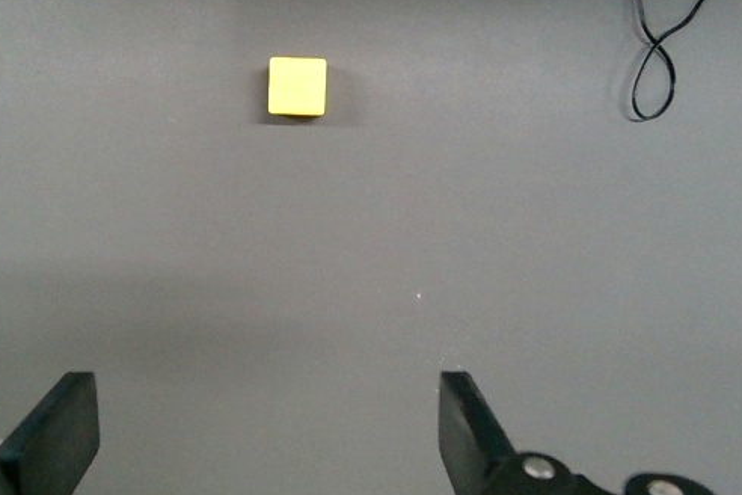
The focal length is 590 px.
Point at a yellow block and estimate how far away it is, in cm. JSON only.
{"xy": [296, 79], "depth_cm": 52.2}
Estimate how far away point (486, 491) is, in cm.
10.2
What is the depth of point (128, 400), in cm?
61.1
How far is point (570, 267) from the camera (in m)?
0.58
